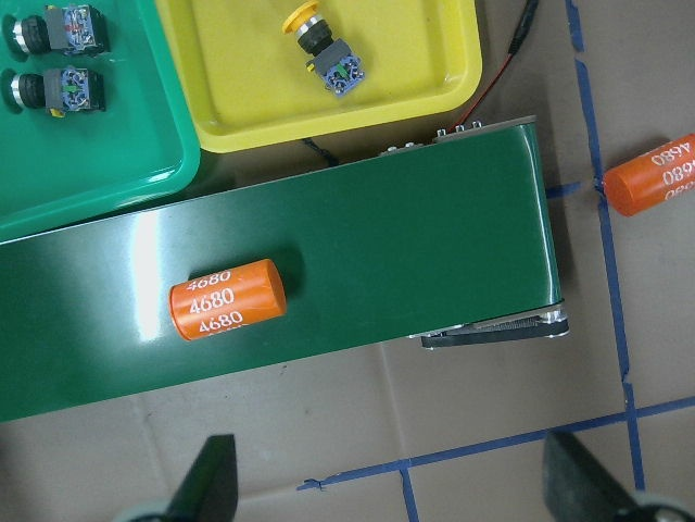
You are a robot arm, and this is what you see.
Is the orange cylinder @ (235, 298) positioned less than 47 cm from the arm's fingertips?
yes

